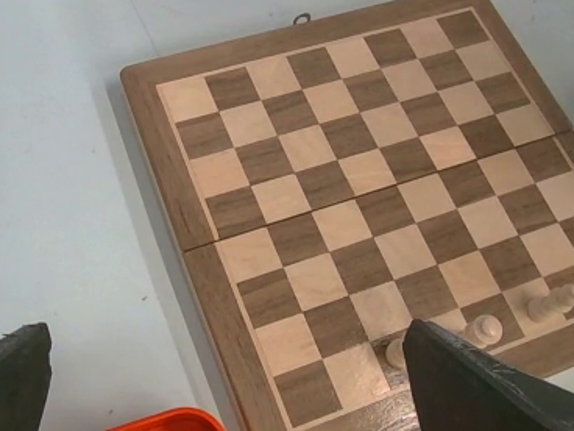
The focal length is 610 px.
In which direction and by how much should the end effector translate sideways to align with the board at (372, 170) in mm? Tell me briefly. Looks like 91 millimeters right.
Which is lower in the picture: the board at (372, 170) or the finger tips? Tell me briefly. In the picture, the finger tips appear lower than the board at (372, 170).
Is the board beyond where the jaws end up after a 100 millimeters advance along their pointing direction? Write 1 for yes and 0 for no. 1
